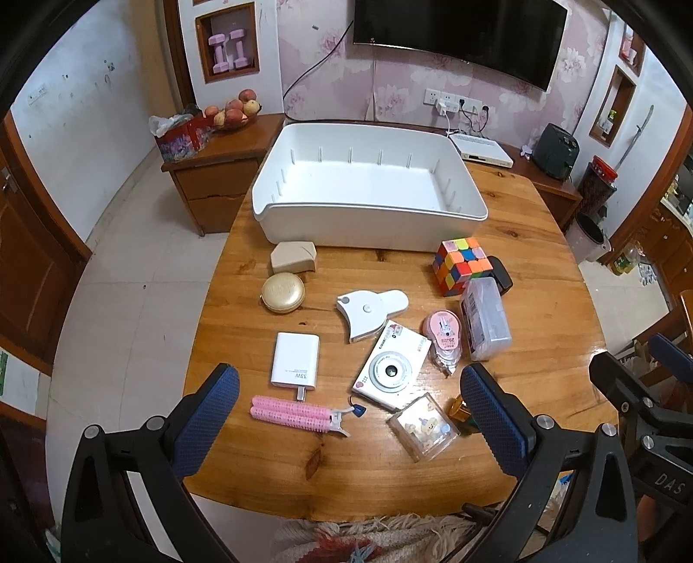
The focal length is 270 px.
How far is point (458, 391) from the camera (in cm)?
26.7
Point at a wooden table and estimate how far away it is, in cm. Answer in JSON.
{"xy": [542, 260], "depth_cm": 37.9}
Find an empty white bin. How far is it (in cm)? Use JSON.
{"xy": [368, 191], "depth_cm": 43.6}
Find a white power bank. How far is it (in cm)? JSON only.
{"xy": [296, 360], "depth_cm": 25.5}
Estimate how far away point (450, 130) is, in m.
1.214
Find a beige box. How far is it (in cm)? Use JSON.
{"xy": [293, 257], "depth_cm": 32.8}
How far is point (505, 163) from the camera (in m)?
1.030
